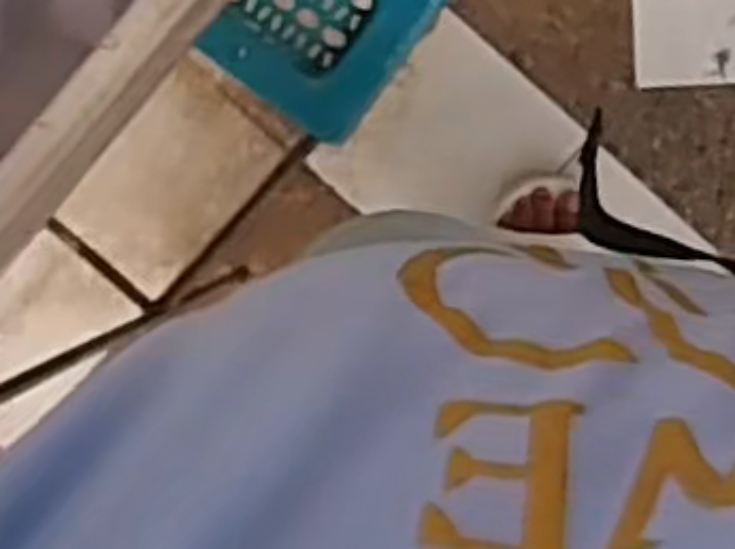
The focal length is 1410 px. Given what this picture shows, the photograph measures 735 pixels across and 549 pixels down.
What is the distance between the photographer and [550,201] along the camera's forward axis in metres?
1.257

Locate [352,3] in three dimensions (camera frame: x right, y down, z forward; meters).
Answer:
(-0.011, -0.196, 1.010)

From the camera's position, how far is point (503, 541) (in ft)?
0.693

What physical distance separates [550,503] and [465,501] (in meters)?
0.013

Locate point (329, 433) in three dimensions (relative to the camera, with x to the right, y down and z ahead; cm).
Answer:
(-0.6, 2.5, 22.7)

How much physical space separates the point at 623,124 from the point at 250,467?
107.7 cm

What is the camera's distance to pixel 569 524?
0.708 feet

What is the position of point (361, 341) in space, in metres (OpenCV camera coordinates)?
(-0.001, 0.012, 0.251)

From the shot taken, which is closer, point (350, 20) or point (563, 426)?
point (563, 426)

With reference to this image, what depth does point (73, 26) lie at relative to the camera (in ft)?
1.759

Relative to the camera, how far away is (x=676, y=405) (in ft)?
0.792

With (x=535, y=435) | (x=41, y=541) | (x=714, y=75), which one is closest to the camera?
(x=41, y=541)

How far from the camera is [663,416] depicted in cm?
23.8

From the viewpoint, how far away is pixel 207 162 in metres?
1.301

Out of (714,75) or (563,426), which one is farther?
(714,75)

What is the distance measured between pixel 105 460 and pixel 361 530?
0.040 metres

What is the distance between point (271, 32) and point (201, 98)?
28.5cm

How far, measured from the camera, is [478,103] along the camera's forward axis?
1.251 m

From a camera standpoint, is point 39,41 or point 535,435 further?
point 39,41

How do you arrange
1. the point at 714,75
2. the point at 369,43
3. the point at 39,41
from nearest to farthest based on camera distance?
the point at 39,41 → the point at 369,43 → the point at 714,75

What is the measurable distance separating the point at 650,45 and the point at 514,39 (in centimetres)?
12.3

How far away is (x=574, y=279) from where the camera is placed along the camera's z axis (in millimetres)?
284

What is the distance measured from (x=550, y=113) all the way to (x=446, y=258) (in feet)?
3.252
